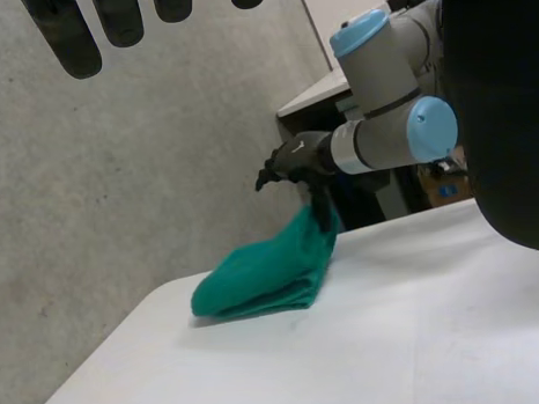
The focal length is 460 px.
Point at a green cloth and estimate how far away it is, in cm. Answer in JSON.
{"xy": [273, 274], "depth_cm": 57.8}
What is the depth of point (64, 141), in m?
0.835
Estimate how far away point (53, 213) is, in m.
0.769
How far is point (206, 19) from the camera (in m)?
1.488
